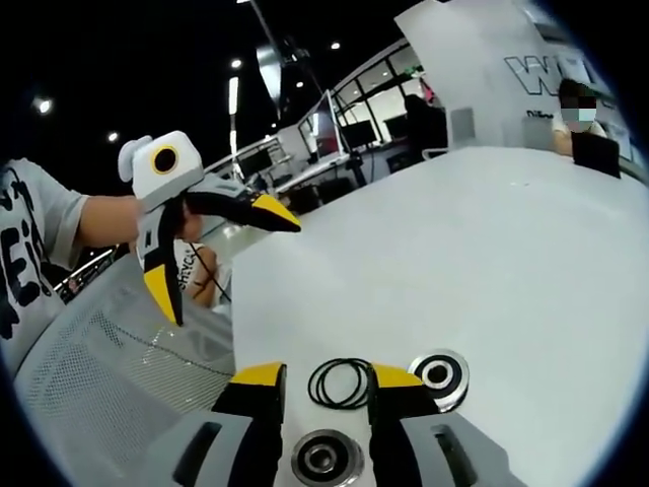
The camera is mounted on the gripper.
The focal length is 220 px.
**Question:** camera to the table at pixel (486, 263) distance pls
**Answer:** 18.5cm

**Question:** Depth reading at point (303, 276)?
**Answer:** 31.0cm

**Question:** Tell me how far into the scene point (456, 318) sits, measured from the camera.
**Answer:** 15.2cm

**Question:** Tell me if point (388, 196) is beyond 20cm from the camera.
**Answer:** yes

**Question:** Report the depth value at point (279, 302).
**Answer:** 27.4cm

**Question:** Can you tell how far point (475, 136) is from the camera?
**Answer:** 122.4cm

